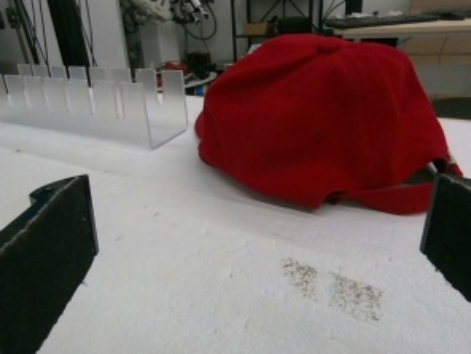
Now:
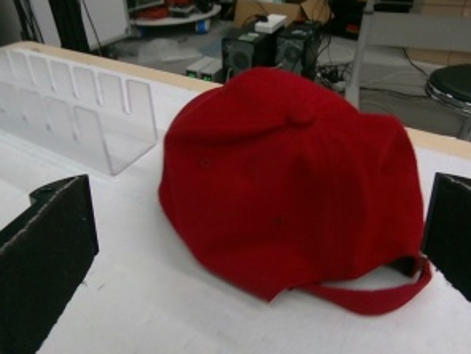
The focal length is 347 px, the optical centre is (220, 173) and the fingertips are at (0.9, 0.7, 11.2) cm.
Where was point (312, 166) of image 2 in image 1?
[345, 80]
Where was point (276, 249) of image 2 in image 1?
[317, 164]
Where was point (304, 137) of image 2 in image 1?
[335, 58]
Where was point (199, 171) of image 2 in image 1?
[242, 106]
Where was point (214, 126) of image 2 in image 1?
[253, 68]
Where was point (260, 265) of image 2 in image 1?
[305, 177]
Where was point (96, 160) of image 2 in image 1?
[136, 137]
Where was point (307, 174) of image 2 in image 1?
[341, 85]
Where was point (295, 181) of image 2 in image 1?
[331, 94]
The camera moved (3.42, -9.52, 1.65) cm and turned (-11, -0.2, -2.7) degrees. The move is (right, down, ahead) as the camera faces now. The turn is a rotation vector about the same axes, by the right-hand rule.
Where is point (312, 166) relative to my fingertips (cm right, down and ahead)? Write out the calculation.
In image 1: (345, 80)
Lens distortion: small
With the camera's turn undone = (345, 80) rotated by (11, 0.2, 2.7) degrees = (362, 10)
Parallax in y = 10 - 166 = -156 px
Pixels from centre = 10 - 173 = -163 px
Depth = (focal length × move down - pixels from centre × move ahead) / parallax = (347 × (-9.52) - (-163) × 1.65) / (-156) = (-3303.44 - (-268.95)) / (-156) = -3034.49 / (-156) = 19.5 cm
Right of the camera = (x - centre x) × depth / focal length = (312 - 220) × 19.5 / 347 = 5.2 cm
Down from the camera = (y - centre y) × depth / focal length = (166 - 173) × 19.5 / 347 = -0.4 cm
Offset = (right, down, depth) - fingertips = (5.2, -0.4, 19.5) - (0.9, 0.7, 11.2) = (4.3, -1.1, 8.3) cm
Between the fingers? no
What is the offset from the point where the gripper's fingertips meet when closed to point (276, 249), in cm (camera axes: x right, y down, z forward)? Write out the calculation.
In image 1: (317, 164)
Lens distortion: small
With the camera's turn undone = (317, 164) rotated by (11, 0.2, 2.7) degrees = (322, 101)
Parallax in y = 101 - 249 = -148 px
Pixels from centre = 101 - 173 = -72 px
Depth = (focal length × move down - pixels from centre × move ahead) / parallax = (347 × (-9.52) - (-72) × 1.65) / (-148) = (-3303.44 - (-118.8)) / (-148) = -3184.64 / (-148) = 21.5 cm
Right of the camera = (x - centre x) × depth / focal length = (276 - 220) × 21.5 / 347 = 3.5 cm
Down from the camera = (y - centre y) × depth / focal length = (249 - 173) × 21.5 / 347 = 4.7 cm
Offset = (right, down, depth) - fingertips = (3.5, 4.7, 21.5) - (0.9, 0.7, 11.2) = (2.6, 4.0, 10.3) cm
Between the fingers? no
